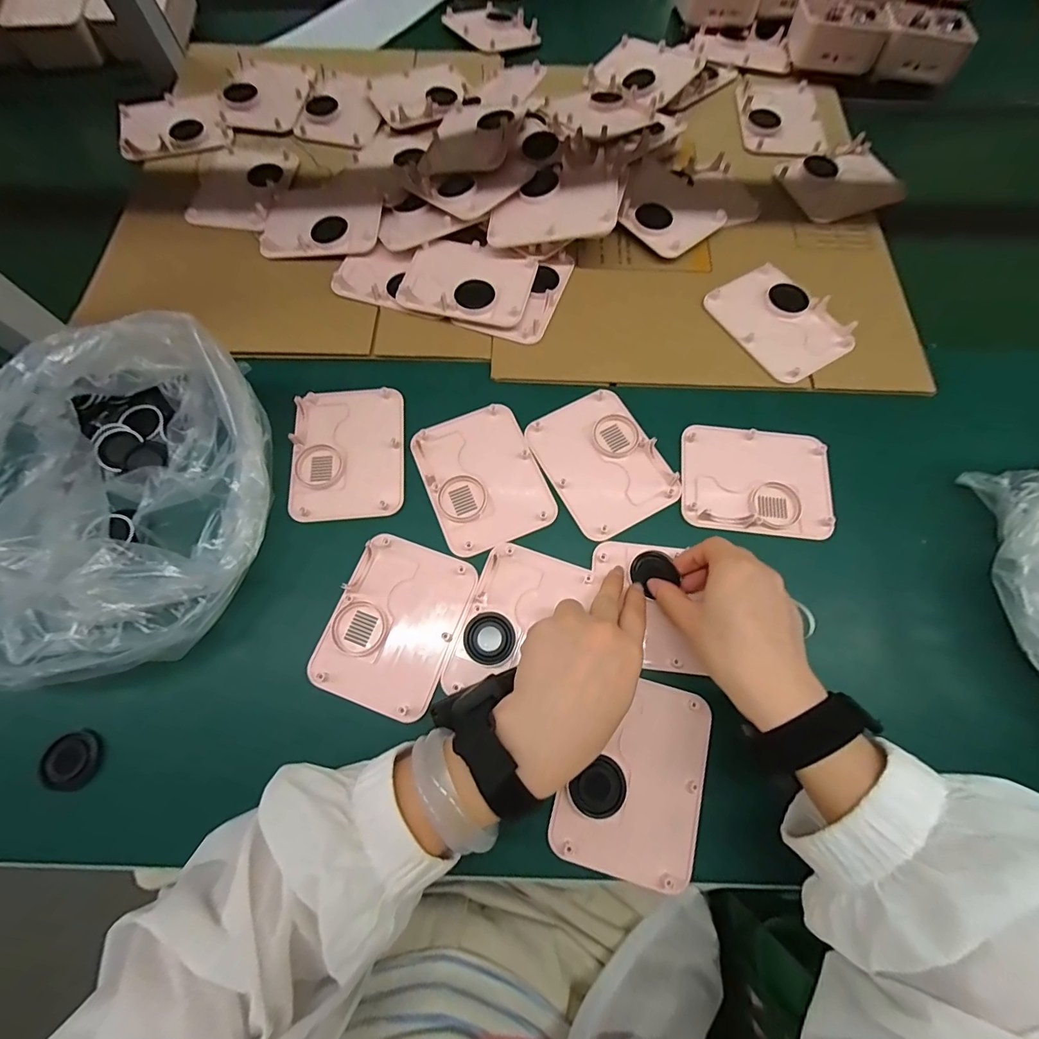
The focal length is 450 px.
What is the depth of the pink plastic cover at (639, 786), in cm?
32.1
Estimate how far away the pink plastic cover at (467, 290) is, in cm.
44.9
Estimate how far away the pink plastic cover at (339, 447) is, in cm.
40.3
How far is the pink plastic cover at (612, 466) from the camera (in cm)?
40.1
